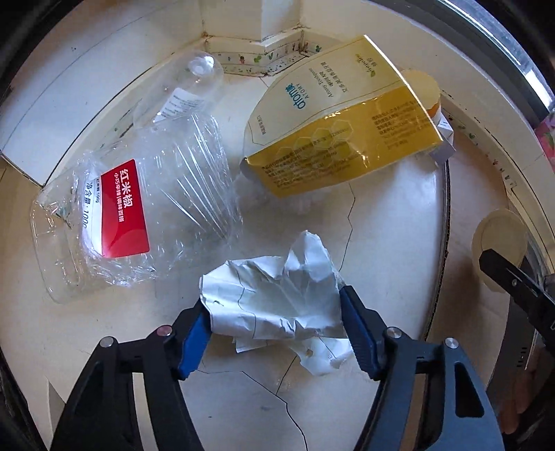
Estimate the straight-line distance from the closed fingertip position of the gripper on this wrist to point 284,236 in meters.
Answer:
0.035

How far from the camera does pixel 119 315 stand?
0.366 ft

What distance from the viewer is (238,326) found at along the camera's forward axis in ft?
0.305

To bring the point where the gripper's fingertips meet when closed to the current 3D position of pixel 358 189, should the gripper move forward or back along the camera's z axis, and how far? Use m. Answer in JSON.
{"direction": "forward", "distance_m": 0.023}

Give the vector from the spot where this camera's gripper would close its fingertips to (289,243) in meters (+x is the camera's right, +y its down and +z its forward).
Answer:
(0.009, -0.029, 0.006)

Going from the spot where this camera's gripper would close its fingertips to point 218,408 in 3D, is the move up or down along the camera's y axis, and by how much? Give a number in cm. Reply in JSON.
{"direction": "down", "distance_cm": 7.4}

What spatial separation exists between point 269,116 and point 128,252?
11.6 centimetres

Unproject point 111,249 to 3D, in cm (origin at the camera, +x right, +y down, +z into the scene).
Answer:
(-9.5, 0.9, 9.6)

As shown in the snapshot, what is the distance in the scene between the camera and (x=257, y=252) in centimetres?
13.3

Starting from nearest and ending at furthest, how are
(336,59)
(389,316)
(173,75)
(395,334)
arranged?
(395,334), (336,59), (389,316), (173,75)

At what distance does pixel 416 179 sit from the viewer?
0.163 m

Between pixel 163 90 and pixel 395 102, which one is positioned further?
pixel 163 90

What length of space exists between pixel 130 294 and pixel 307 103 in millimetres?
164

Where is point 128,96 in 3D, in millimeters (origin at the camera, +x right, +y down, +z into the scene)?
(-151, -142, 145)

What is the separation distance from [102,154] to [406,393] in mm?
265

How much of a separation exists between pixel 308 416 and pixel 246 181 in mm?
167

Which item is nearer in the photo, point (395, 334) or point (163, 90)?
point (395, 334)

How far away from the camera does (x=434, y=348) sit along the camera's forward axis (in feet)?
0.197

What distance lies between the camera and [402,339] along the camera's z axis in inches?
2.60

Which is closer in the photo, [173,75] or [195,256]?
[195,256]

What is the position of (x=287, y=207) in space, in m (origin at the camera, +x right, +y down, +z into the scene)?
(0.008, -0.019, 0.144)

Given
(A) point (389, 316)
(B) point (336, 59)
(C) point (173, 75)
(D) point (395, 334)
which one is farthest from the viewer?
(C) point (173, 75)

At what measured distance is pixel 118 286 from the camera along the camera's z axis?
0.388ft

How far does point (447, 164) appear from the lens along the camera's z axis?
0.551 ft

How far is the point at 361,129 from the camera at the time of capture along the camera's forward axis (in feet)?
0.314

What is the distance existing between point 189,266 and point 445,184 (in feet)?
0.787
